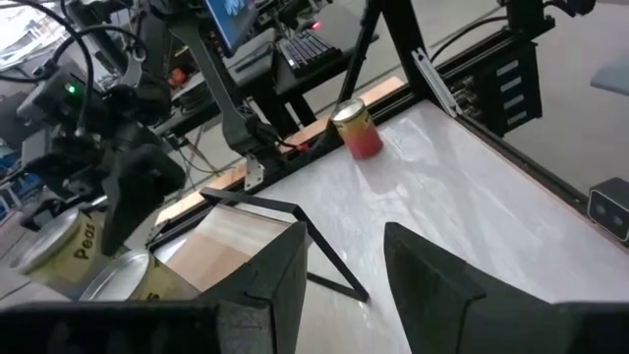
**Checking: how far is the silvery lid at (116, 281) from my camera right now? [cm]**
Approximately 23.5 cm.

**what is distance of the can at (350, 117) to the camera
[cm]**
Approximately 56.7 cm.

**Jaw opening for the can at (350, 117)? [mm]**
Approximately 61 mm.

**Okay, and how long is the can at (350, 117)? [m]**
Approximately 0.114 m.

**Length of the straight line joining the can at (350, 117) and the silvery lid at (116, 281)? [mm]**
Approximately 434 mm.

